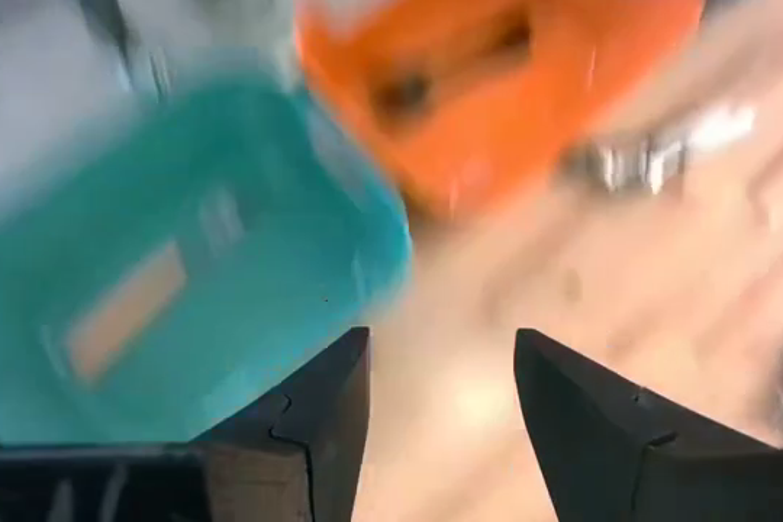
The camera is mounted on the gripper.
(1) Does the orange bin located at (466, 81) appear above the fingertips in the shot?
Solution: yes
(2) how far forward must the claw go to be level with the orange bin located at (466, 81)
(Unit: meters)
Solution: 0.366 meters
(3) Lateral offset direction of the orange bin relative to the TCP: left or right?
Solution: right
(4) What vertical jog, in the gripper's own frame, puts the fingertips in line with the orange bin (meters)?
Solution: 0.067 meters up
